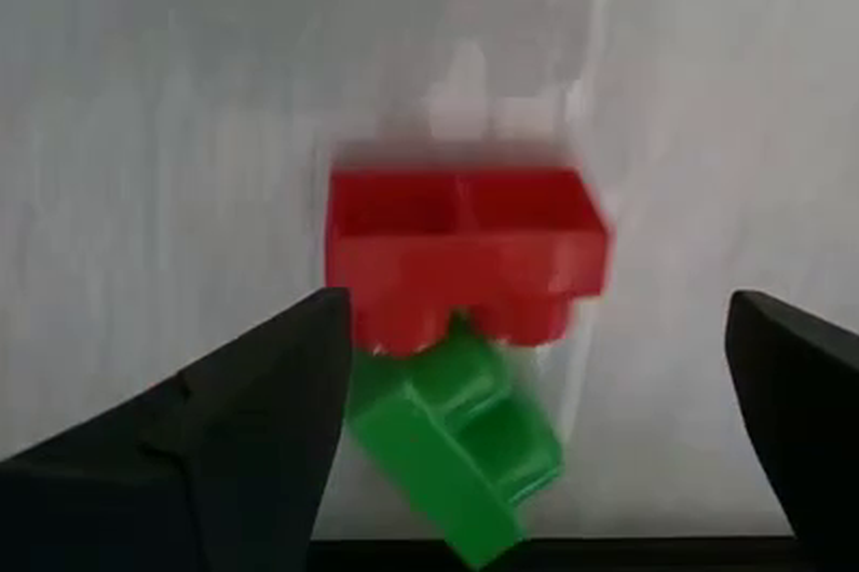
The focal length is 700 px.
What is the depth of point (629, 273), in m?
0.202
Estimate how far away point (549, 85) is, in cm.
17.7
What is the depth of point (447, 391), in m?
0.181
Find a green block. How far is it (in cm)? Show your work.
Position in the image: (458, 437)
Opposite edges: (394, 480), (514, 389)
Apparent span = sqrt((514 - 394)^2 + (480 - 389)^2) = 151 px
True span: about 4.1 cm
Depth = focal length * true span / apparent span = 700 * 4.1 / 151 = 19.0 cm
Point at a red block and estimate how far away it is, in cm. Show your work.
Position in the image: (482, 240)
Opposite edges: (326, 262), (605, 258)
Apparent span = sqrt((605 - 326)^2 + (262 - 258)^2) = 279 px
True span: about 6.4 cm
Depth = focal length * true span / apparent span = 700 * 6.4 / 279 = 16.1 cm
